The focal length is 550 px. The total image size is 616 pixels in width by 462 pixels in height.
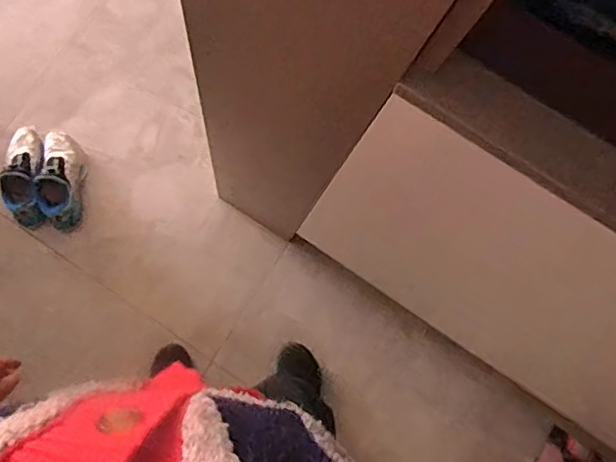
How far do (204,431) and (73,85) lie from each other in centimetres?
139.3

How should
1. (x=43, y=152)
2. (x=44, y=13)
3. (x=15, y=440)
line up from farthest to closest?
(x=44, y=13) > (x=43, y=152) > (x=15, y=440)

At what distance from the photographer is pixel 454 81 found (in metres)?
0.43

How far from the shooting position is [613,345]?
1298mm

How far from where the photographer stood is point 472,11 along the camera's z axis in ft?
1.14

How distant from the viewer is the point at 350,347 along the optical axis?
142.7 cm

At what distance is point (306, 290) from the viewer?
141.7 centimetres

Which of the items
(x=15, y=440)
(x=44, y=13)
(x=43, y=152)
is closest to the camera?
(x=15, y=440)

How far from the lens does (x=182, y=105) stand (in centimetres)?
147.4

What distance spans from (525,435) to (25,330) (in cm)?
126.0

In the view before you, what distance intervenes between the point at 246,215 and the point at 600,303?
2.675 feet

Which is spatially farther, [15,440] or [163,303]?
[163,303]

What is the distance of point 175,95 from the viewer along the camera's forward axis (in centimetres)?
148.4

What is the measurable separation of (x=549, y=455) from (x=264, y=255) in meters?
0.82

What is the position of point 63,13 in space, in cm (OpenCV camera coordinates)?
(-71.0, -63.0, 149.3)

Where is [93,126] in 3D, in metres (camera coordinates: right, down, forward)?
(-0.586, -0.285, 1.432)

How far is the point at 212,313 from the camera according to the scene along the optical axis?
1400mm

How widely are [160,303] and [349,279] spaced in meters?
0.49

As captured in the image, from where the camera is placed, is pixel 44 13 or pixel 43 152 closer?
pixel 43 152

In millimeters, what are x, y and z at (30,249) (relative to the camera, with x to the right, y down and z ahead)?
(-729, 48, 1388)

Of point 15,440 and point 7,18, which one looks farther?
point 7,18

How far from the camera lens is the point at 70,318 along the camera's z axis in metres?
1.40

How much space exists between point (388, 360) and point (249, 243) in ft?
1.54
